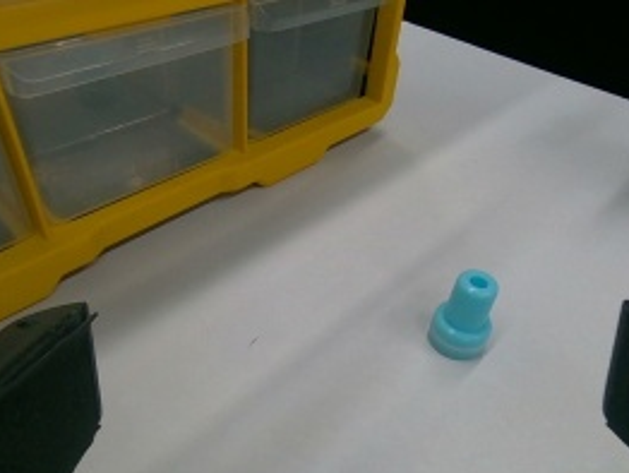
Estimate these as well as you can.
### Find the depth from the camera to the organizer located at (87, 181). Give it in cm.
24.3 cm

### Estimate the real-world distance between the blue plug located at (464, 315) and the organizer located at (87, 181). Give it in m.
0.181 m

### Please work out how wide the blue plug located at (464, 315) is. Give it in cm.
2.3 cm

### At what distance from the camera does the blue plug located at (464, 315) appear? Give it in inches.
8.7 in

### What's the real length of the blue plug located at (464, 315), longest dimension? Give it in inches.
1.6 in

